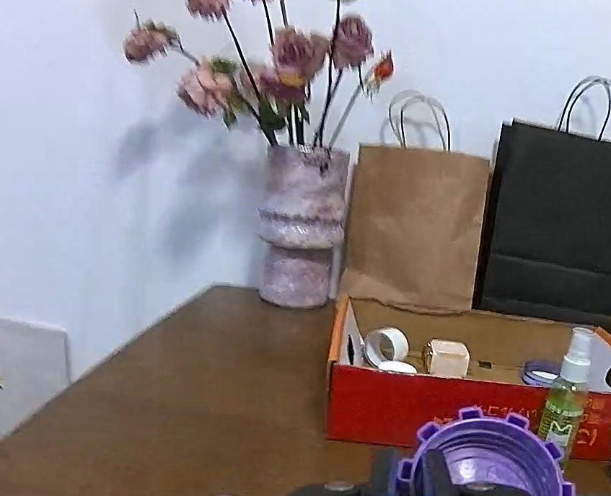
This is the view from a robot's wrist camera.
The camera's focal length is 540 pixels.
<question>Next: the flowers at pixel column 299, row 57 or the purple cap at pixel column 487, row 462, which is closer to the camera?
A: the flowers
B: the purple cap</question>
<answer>B</answer>
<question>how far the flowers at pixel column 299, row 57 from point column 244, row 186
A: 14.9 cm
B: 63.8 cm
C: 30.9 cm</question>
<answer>C</answer>
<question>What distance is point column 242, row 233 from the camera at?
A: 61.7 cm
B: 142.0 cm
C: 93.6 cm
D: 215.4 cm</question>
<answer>C</answer>
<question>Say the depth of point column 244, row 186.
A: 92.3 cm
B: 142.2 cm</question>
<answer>A</answer>
